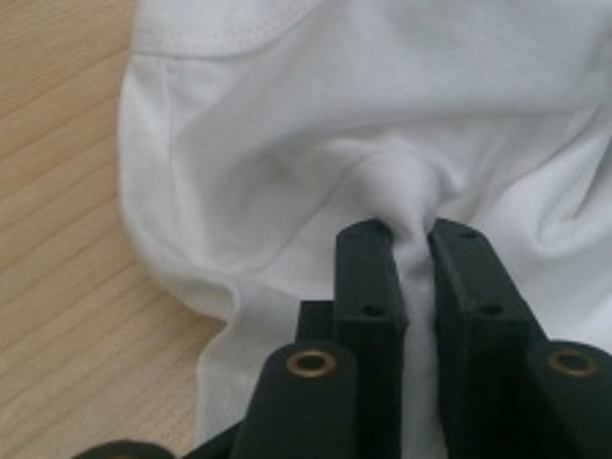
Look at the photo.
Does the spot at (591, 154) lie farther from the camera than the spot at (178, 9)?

no

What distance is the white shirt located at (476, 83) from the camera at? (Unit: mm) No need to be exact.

approximately 112 mm

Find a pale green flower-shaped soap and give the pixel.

I can't spot any pale green flower-shaped soap.

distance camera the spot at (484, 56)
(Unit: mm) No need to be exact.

approximately 113 mm

